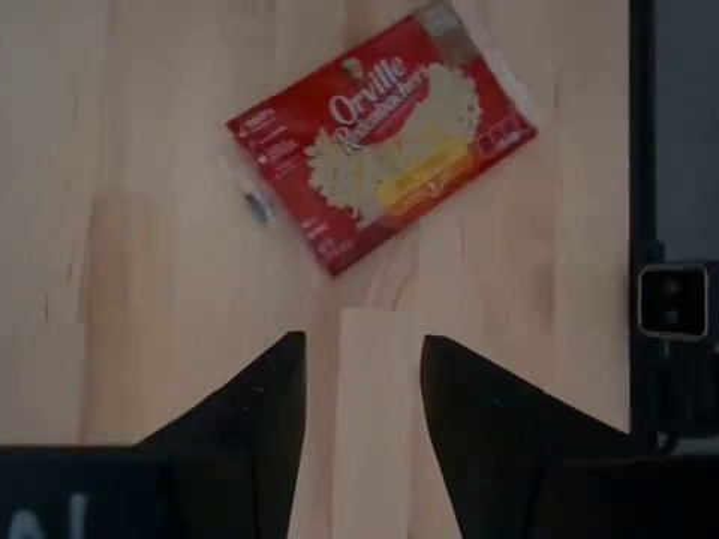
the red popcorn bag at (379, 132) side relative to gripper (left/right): right
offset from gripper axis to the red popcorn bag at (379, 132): right 0.021m, up 0.036m
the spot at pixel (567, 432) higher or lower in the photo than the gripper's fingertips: lower
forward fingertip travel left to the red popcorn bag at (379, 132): 0.205m
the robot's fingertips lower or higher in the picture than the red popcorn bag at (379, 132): lower
